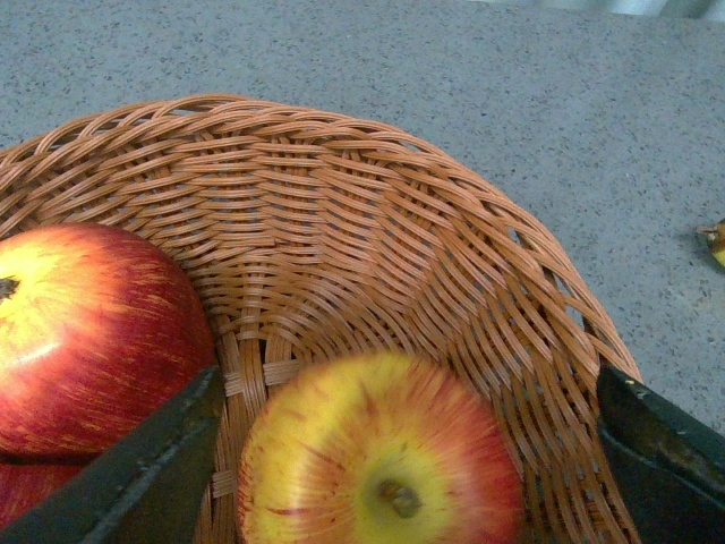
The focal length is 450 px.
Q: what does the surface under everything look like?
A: grey and speckled, like a countertop
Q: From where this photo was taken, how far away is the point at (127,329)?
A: 4.6 in
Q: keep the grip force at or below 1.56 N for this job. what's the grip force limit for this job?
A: 1.56 N
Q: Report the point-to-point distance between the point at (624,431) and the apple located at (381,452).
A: 1.9 in
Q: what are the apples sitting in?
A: the apples are in a round brown wicker basket.
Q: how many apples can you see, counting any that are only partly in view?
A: three
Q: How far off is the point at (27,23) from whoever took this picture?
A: 11.1 in
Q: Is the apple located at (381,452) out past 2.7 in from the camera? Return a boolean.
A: true
